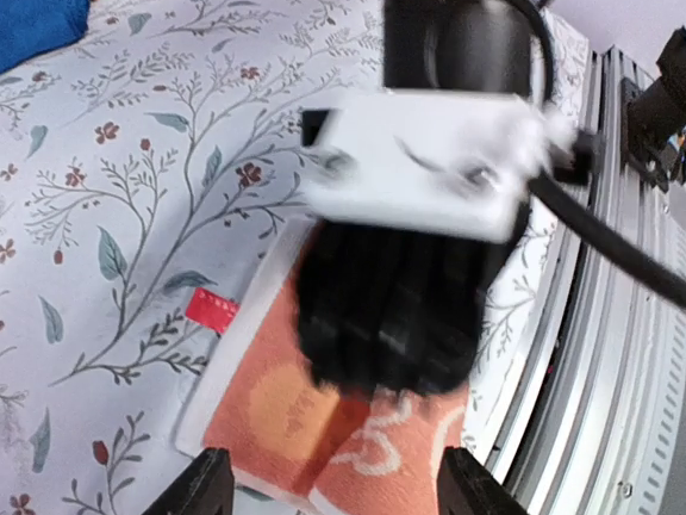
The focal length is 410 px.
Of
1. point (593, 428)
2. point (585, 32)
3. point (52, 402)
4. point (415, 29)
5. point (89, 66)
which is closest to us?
point (415, 29)

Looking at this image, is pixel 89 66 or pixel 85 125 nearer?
pixel 85 125

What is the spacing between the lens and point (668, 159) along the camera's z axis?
35.2cm

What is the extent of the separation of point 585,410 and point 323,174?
0.236 meters

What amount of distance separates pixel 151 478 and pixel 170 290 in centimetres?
9.0

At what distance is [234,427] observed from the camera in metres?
0.157

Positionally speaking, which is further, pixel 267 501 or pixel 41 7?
pixel 41 7

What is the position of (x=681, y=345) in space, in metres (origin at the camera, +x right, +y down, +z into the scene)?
(0.286, 0.072, 0.254)

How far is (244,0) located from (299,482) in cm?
35.0

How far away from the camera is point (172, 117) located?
22.6 centimetres

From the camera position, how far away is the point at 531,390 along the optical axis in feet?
0.749

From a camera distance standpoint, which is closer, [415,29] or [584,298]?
[415,29]

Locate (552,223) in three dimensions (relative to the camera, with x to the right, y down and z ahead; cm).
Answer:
(15.1, -2.5, 26.6)

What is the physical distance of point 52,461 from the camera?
13.6 centimetres

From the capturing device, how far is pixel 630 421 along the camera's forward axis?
0.214 metres

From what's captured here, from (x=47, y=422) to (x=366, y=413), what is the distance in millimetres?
149

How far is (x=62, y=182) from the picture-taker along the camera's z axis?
0.191 m

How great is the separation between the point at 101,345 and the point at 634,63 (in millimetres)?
751

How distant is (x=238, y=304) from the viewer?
0.188 m

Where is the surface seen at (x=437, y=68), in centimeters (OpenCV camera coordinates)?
(3.0, -5.9, 11.5)

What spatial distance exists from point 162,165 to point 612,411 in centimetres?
32.1

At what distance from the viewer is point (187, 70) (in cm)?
24.5

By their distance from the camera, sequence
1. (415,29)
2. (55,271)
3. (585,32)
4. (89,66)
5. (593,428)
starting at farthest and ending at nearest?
(585,32)
(89,66)
(593,428)
(55,271)
(415,29)
